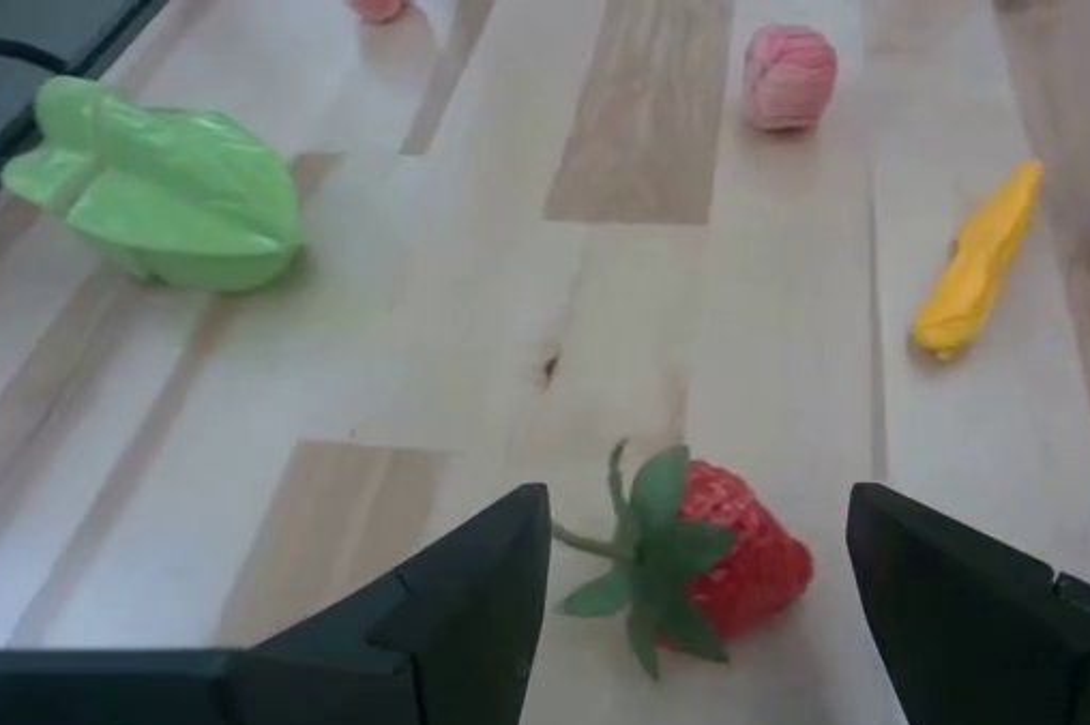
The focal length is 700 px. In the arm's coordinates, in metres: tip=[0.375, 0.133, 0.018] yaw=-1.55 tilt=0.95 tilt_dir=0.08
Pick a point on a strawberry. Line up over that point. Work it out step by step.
Strawberry: pixel (696, 563)
Spot straight below the gripper: (700, 522)
Error right in the image ≈ -0.001 m
Error up in the image ≈ -0.006 m
Image right, in the arm's axes = (cos(yaw), sin(yaw)) = (cos(-1.55), sin(-1.55)) = (0.021, -1.000)
Image up, in the arm's axes = (-sin(yaw), cos(yaw)) = (1.000, 0.021)
Move = error right * image right + error up * image up = -0.001 * (0.021, -1.000) + (-0.006) * (1.000, 0.021) = (-0.006, 0.001) m
New position = tip + move = (0.375, 0.133) + (-0.006, 0.001) = (0.369, 0.134) m
Distance to move = sqrt((-0.006)^2 + 0.001^2) = 0.006 m
Already lined up (within 0.02 m)? 0.006 < 0.02, so yes
